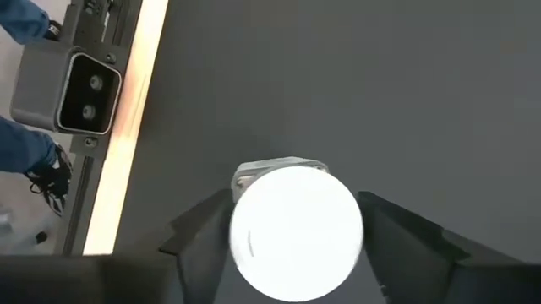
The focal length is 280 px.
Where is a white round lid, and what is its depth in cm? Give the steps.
Location: (296, 232)
Opposite edges: (233, 213), (358, 254)
Apparent span = √((358 - 233)² + (254 - 213)²) = 132 px
Actual span ≈ 4.2 cm
Distance from the camera = focal length × actual span / apparent span = 280 × 4.2 / 132 = 8.9 cm
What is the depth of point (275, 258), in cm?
8.6
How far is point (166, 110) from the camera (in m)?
0.191
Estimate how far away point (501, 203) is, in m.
0.205
